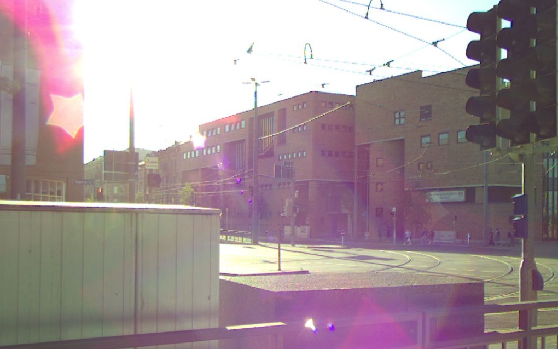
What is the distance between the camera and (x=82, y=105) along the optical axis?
1093 inches

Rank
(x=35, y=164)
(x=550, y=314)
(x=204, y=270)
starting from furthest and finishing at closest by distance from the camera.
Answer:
(x=35, y=164), (x=204, y=270), (x=550, y=314)

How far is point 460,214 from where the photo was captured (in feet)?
213

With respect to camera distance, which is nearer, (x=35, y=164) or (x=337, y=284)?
(x=337, y=284)

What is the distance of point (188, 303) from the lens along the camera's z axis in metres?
9.99

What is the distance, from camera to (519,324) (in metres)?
8.59

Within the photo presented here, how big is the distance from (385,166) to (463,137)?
229ft

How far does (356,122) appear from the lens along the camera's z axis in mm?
78273

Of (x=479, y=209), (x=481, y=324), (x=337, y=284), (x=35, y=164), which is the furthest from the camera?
(x=479, y=209)

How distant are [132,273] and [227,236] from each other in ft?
116

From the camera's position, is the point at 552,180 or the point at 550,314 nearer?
the point at 550,314

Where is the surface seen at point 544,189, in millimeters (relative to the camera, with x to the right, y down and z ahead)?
(32037, 1916, 66284)

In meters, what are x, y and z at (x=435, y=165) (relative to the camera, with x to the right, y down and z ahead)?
(19.51, -0.98, 68.09)

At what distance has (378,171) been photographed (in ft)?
245

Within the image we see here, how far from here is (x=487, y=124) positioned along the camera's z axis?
5.37 metres

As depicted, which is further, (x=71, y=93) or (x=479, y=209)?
(x=479, y=209)

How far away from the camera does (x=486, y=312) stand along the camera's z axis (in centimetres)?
959

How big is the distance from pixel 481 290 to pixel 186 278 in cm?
748

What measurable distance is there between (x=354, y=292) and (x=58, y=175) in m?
20.9

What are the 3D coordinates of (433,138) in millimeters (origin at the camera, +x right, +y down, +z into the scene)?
(19275, -4208, 68617)

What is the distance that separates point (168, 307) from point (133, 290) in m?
2.52

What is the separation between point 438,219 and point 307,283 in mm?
56668

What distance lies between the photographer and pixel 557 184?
218 feet
